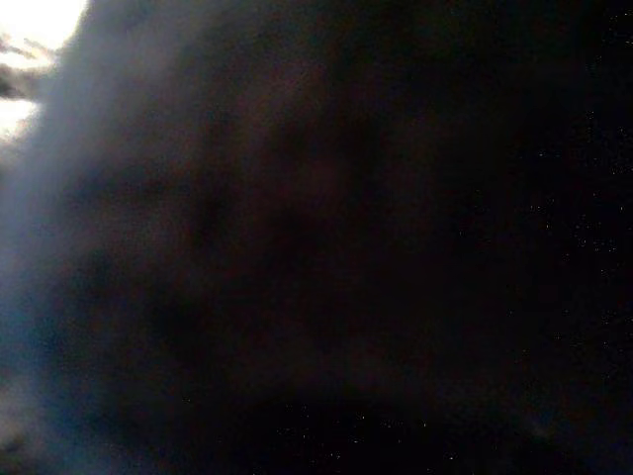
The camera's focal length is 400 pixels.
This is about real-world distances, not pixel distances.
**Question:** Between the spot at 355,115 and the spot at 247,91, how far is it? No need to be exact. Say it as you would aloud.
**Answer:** two centimetres

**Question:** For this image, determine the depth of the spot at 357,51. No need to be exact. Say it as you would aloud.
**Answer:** five centimetres

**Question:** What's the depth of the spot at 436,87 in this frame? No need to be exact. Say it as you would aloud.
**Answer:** five centimetres

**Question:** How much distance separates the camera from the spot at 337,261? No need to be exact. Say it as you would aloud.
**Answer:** six centimetres

